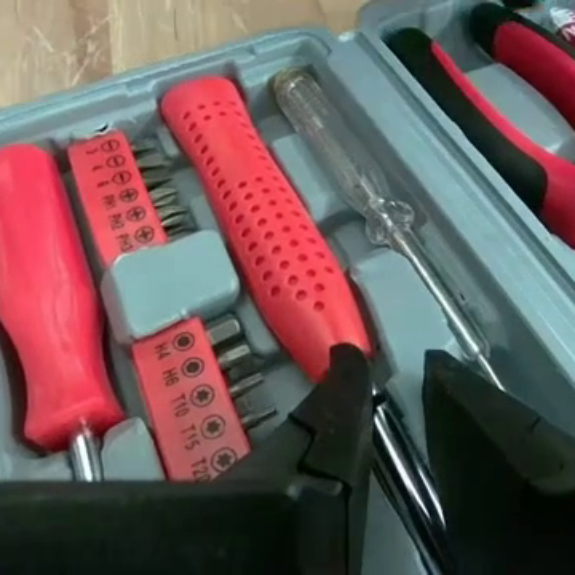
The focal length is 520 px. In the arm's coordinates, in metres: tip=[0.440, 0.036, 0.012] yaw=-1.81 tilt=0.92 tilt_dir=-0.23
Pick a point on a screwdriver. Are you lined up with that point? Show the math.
Screwdriver: at (42, 288)
Spot straight below the gripper: (402, 377)
Error right in the image ≈ -0.080 m
Error up in the image ≈ 0.019 m
Image right, in the arm's axes = (cos(yaw), sin(yaw)) = (cos(-1.81), sin(-1.81)) = (-0.237, -0.972)
Image up, in the arm's axes = (-sin(yaw), cos(yaw)) = (0.972, -0.237)
Move = error right × image right + error up × image up = -0.080 × (-0.237, -0.972) + 0.019 × (0.972, -0.237) = (0.037, 0.073) m
New position = tip + move = (0.440, 0.036) + (0.037, 0.073) = (0.477, 0.109) m
Length of the move = √(0.037² + 0.073²) = 0.082 m
Lined up (within 0.02 m)? 0.082 ≥ 0.02, so no
